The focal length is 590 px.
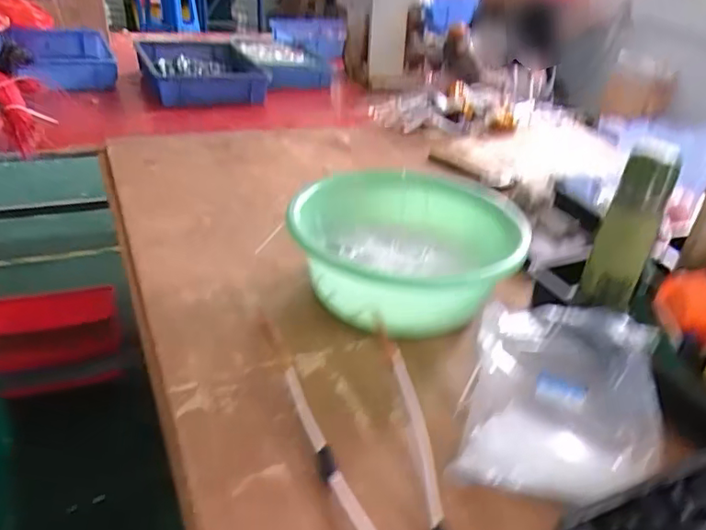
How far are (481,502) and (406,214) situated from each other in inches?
17.43

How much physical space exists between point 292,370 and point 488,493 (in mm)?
248

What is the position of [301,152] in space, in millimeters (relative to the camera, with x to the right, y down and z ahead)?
(-109, -241, 1282)

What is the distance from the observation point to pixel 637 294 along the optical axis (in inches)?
30.71

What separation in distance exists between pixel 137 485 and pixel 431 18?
1.916m

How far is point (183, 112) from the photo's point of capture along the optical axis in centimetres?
151.0

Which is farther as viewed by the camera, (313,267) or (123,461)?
(123,461)

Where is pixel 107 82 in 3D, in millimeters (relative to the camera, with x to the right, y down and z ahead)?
(-651, -484, 1638)

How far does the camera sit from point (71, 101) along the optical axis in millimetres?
1365

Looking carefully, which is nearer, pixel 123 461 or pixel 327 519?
pixel 327 519

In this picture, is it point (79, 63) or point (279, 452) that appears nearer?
point (279, 452)

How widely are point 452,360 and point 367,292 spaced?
0.132 meters

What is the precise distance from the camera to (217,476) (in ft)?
1.773

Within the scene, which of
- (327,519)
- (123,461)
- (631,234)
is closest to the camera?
(327,519)

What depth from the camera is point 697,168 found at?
3.631 feet

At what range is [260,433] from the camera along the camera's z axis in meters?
0.580

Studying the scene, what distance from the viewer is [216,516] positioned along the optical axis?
19.81 inches

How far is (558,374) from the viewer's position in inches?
24.32

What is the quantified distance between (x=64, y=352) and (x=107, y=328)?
0.172 m

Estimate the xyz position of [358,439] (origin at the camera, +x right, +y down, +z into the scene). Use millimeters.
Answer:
(6, 182, 605)

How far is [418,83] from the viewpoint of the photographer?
1.878 meters

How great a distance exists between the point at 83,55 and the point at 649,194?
154.7cm

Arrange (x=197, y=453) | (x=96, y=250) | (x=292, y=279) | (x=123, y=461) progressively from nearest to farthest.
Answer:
(x=197, y=453) → (x=292, y=279) → (x=123, y=461) → (x=96, y=250)
